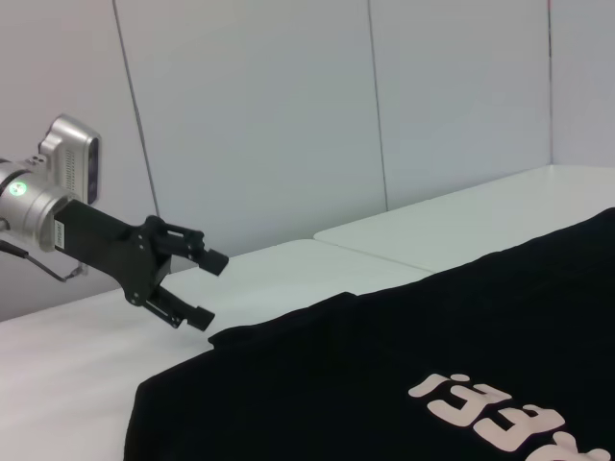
Depth reading at the spot at pixel (177, 78), in meters? Roughly is fine. Return JSON. -> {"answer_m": 0.81}
How far into the scene is the spot at pixel (207, 362), counting from the camera, in meters? Roughly is fine. Return JSON. -> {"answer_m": 0.48}
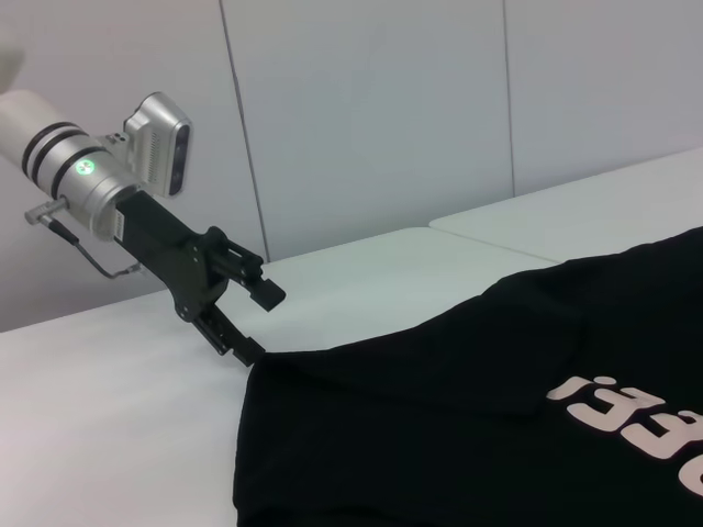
Depth reading at the spot at pixel (272, 376), in meters? Roughly is fine. Return JSON. -> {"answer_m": 0.49}
How far into the scene is the spot at pixel (334, 485), counting from the camera, in meters? Roughly is fine. Return JSON. -> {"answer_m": 0.36}
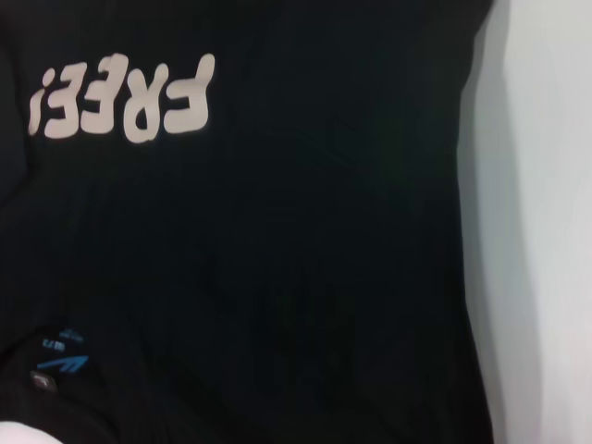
Depth reading at the spot at pixel (342, 100), in meters? Roughly is fine. Return JSON. -> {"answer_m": 0.27}
How far into the scene is the spot at pixel (574, 415), counting from the camera, in meters? Roughly is fine. Return JSON. -> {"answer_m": 0.19}
